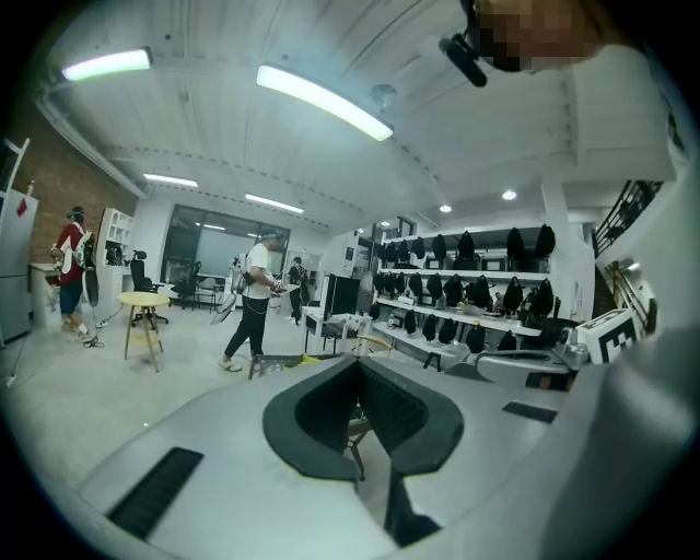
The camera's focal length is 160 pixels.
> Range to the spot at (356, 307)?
Approximately 2.11 metres.
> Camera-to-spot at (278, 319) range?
Approximately 3.69 metres.
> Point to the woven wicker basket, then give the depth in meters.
No woven wicker basket visible.
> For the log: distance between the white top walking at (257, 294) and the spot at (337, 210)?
Approximately 2.90 metres.
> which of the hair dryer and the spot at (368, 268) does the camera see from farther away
Not visible.
